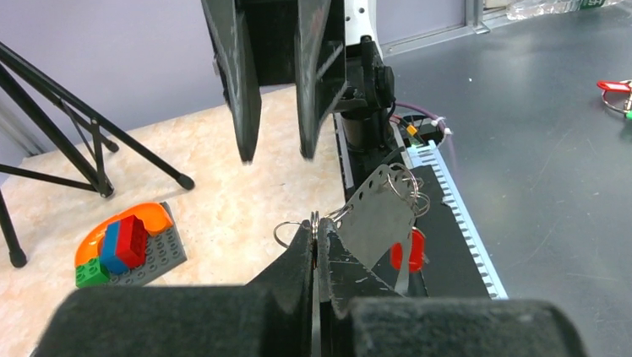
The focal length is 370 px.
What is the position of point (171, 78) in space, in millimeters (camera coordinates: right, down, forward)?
(-300, -207, 758)

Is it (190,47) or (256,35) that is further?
(190,47)

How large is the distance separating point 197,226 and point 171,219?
0.05m

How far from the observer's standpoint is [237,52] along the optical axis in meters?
0.16

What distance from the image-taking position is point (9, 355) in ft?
1.40

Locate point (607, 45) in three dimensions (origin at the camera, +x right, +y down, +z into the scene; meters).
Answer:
(0.448, -0.205, 0.551)

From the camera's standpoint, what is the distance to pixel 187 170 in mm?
611

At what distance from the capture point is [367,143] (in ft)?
1.60

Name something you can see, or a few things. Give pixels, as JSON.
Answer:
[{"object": "thin keyring", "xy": [314, 219]}, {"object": "red tag", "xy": [416, 252]}]

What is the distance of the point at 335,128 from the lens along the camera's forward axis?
0.58m

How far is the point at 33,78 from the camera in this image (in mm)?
436

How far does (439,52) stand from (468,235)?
1.365 feet

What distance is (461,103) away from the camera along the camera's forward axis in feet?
1.78

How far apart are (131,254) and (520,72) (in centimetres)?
61.2

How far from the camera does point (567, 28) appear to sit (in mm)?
616

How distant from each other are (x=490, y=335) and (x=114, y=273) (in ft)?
1.70

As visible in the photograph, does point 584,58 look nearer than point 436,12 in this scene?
Yes

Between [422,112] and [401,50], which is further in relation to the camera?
[401,50]
